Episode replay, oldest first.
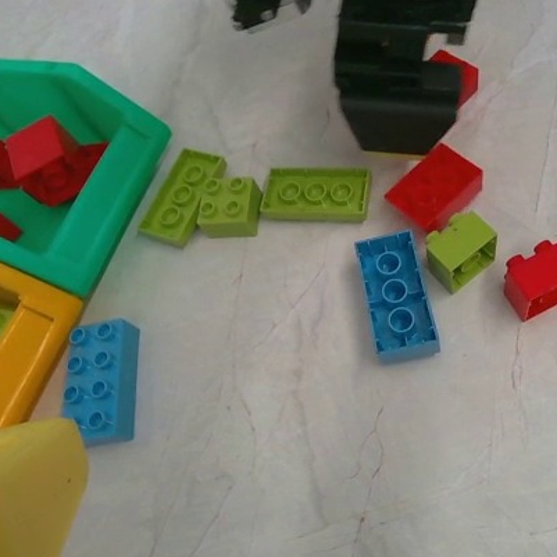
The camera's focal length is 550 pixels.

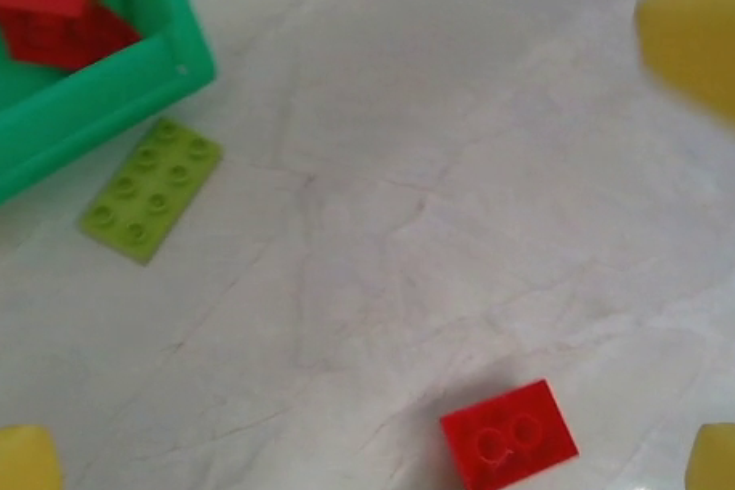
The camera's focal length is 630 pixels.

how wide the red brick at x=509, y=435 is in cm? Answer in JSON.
{"value_cm": 3.1}
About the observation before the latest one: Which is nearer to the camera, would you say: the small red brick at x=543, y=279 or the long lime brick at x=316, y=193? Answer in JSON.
{"value": "small red brick"}
